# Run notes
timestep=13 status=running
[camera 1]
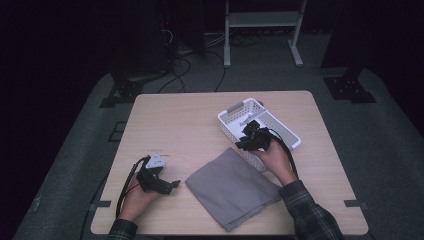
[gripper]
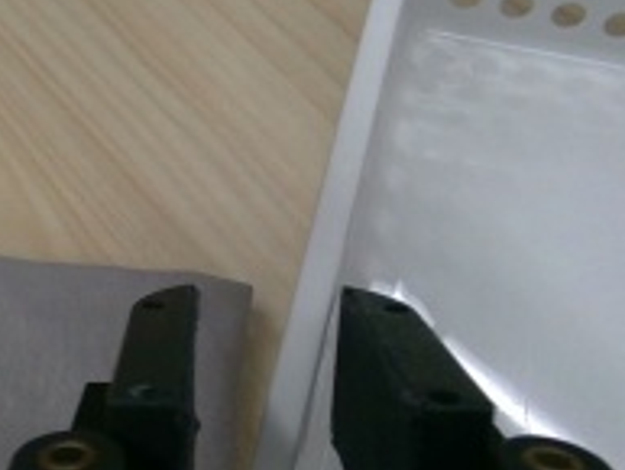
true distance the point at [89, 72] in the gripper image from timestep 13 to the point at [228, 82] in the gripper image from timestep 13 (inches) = 1.7
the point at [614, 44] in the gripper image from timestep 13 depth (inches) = 8.5
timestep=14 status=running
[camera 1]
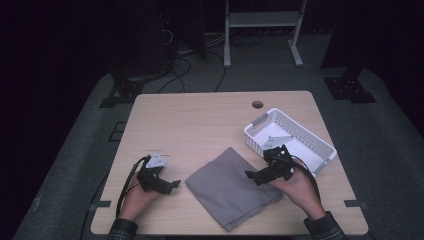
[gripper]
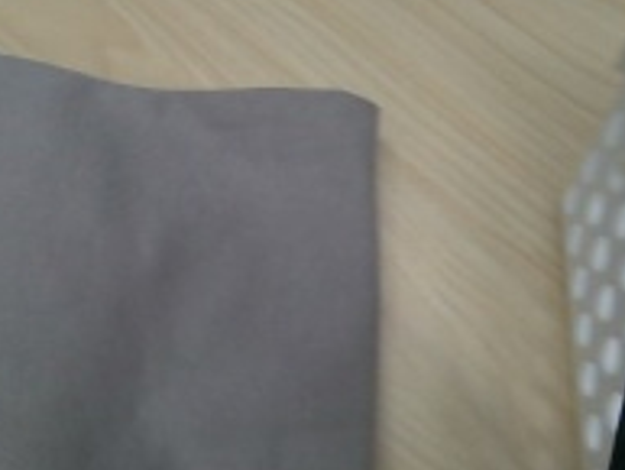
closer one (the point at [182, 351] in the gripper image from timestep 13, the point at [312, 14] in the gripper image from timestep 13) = point at [182, 351] in the gripper image from timestep 13
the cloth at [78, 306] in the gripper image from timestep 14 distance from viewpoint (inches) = 6.7
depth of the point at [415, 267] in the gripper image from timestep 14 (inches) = 8.7
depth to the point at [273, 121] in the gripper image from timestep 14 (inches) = 8.7
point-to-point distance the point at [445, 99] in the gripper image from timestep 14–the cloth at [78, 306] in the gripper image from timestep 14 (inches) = 5.9
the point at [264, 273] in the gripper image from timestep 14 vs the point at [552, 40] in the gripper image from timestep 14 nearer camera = point at [264, 273] in the gripper image from timestep 14
